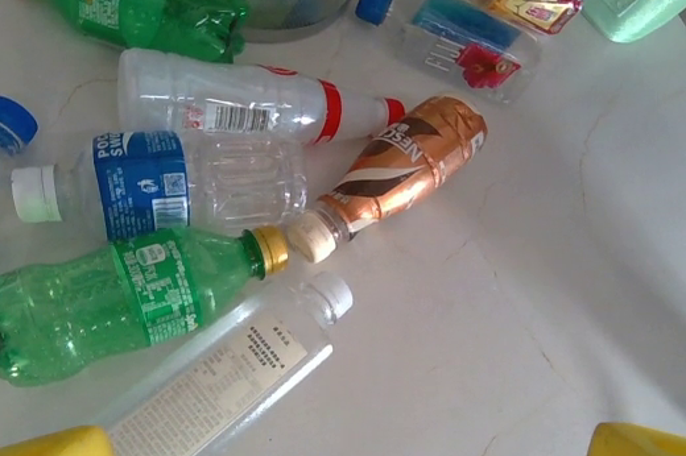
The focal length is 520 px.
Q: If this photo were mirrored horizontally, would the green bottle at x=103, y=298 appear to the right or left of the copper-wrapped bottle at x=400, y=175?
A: right
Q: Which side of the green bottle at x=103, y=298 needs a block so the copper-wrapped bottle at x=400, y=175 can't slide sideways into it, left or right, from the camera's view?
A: right
